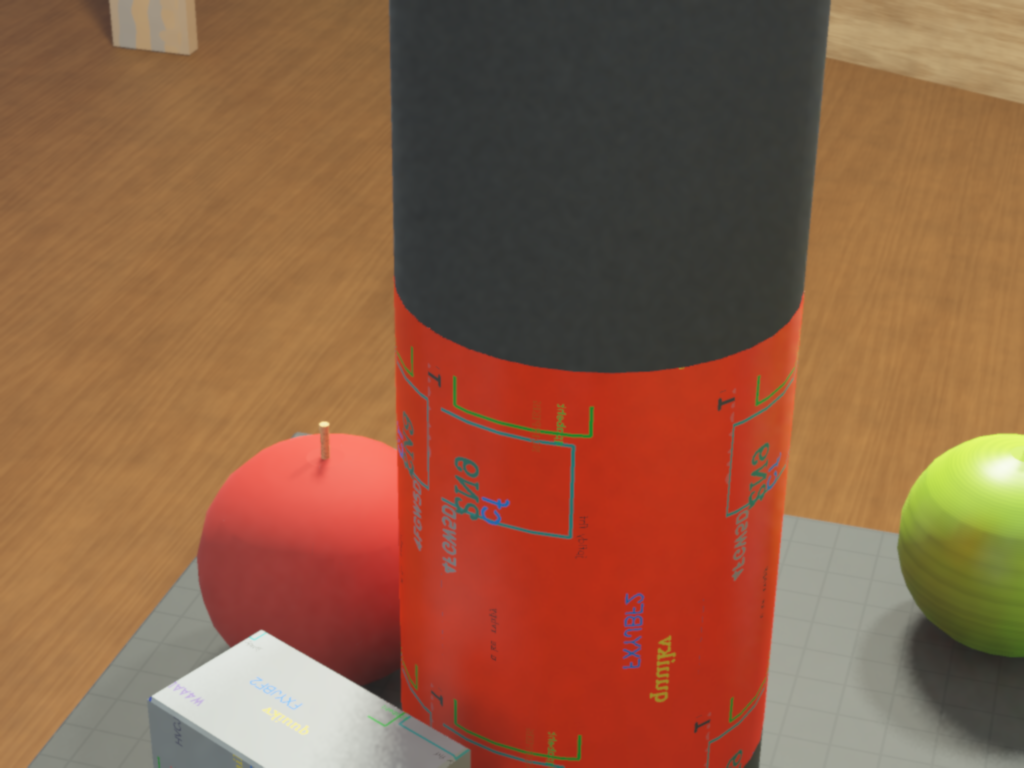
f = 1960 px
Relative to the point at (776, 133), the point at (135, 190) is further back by 2362 mm.
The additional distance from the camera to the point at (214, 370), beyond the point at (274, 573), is 1770 mm.
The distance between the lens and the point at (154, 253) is 2555 mm.
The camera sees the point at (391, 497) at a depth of 518 mm.
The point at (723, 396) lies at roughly 394 mm from the camera.
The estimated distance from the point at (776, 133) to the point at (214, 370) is 1945 mm.
